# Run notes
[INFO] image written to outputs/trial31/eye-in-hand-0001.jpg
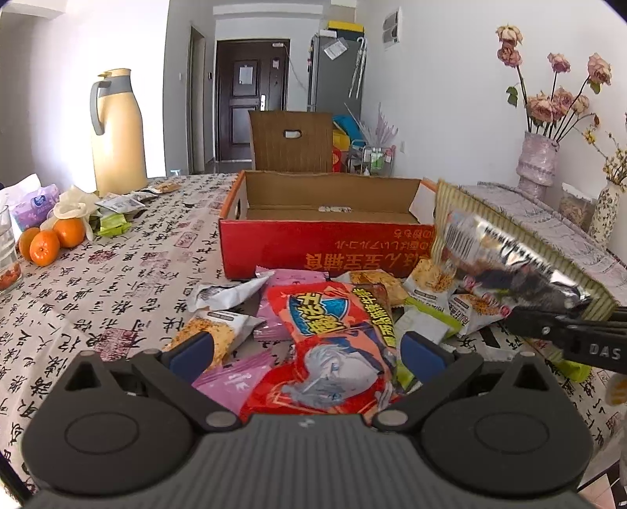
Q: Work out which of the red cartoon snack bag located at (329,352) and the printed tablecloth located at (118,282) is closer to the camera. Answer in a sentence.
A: The red cartoon snack bag is nearer the lens.
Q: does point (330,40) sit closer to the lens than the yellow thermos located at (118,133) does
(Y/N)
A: N
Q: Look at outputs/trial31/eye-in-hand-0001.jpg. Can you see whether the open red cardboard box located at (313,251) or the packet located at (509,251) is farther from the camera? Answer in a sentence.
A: That would be the open red cardboard box.
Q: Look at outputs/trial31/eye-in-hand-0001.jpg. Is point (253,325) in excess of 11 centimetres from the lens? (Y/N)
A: Y
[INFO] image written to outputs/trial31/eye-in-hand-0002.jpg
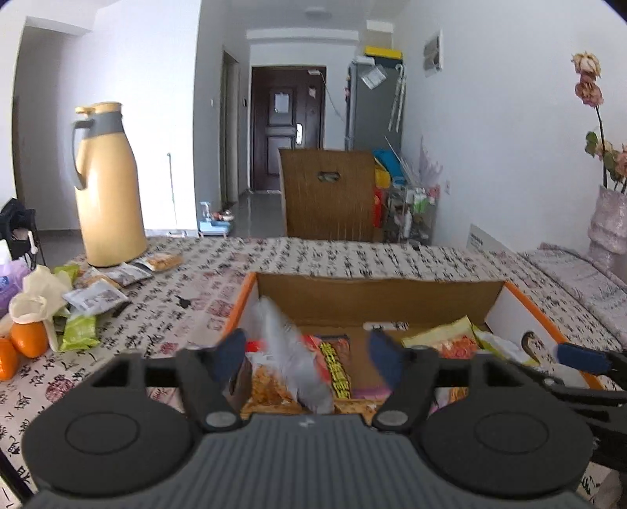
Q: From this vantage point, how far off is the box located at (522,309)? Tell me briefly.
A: 27.9 centimetres, roughly.
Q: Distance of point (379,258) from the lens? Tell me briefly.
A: Roughly 54.4 centimetres.
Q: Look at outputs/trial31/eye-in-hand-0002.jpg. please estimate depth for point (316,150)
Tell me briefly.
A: Somewhere near 107.2 centimetres.
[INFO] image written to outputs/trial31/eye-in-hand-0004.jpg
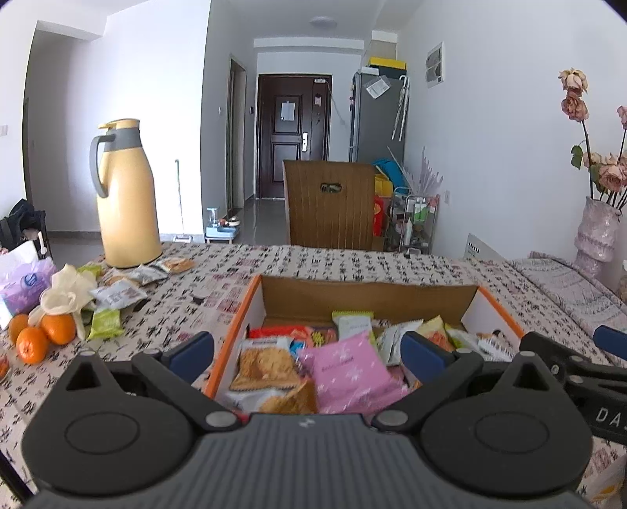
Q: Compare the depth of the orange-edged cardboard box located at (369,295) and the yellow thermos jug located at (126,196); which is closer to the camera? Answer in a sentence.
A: The orange-edged cardboard box is nearer.
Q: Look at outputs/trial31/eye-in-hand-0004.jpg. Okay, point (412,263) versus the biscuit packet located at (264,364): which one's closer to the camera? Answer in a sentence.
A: The closer one is the biscuit packet located at (264,364).
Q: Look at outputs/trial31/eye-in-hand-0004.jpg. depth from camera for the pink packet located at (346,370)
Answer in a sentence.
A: I'd say 24.3 centimetres.
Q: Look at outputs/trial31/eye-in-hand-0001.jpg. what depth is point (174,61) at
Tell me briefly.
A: Around 221.9 centimetres.
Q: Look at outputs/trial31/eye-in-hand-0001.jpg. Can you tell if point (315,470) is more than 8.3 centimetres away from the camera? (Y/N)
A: N
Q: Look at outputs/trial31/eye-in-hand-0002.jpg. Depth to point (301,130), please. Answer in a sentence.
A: I'd estimate 429.6 centimetres.
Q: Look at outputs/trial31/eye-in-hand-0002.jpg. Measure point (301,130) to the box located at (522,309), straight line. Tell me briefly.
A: Around 455.8 centimetres, point to point.
